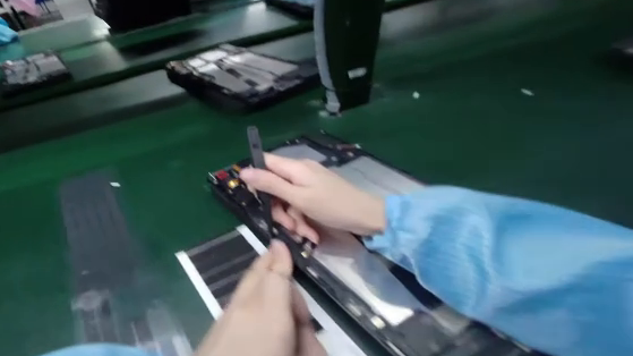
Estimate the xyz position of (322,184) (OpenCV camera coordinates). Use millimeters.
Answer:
(4, 6, 300)

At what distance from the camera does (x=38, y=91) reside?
0.554 meters

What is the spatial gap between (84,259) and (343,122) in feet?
1.192

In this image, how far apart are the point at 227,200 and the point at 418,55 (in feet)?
1.641

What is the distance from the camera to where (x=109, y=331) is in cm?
27.1

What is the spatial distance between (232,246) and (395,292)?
12.2 cm

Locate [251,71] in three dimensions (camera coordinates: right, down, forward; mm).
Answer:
(-91, -226, 566)

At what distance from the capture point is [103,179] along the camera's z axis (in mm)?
383

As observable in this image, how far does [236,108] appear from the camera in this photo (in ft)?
1.635

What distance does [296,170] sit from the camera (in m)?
0.305

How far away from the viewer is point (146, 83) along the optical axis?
1.965ft

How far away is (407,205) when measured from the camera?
28.8 centimetres

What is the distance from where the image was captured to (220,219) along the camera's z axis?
35.3cm

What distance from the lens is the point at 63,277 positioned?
293 millimetres

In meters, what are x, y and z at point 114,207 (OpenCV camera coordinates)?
(-0.207, 0.051, 0.355)
